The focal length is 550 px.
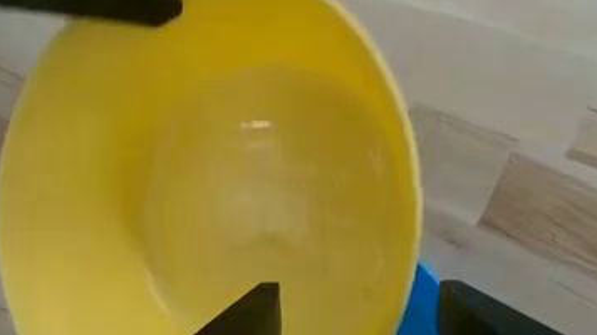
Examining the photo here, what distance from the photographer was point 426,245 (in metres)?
0.25

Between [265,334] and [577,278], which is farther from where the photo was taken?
[577,278]

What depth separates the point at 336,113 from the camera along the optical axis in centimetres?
14.9

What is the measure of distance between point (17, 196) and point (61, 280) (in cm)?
2.6

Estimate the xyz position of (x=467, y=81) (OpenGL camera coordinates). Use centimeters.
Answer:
(8.1, 4.1, -26.4)

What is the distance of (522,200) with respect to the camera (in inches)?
9.48

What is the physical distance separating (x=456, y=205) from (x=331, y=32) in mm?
147

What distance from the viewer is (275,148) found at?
16.0 cm

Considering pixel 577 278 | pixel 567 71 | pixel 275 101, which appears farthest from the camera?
pixel 567 71

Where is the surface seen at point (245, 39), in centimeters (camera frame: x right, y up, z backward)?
(-1.4, 3.4, -14.9)

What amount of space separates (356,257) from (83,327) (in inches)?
3.17

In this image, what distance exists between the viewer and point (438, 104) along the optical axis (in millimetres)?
267

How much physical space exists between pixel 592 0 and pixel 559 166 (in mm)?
79

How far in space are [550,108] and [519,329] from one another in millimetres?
192

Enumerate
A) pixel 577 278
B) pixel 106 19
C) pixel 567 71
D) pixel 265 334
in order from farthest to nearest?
pixel 567 71 → pixel 577 278 → pixel 106 19 → pixel 265 334

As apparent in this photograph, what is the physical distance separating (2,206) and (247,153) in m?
0.07

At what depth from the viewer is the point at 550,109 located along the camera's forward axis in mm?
246

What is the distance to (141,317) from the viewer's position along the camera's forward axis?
0.540ft

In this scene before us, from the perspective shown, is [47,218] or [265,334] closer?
[265,334]

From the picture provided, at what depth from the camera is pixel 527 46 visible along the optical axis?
25.7 cm

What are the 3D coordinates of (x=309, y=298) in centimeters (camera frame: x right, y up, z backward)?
(0.3, -3.7, -15.3)

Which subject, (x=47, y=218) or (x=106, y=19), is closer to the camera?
(x=106, y=19)

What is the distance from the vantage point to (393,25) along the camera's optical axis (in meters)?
0.29
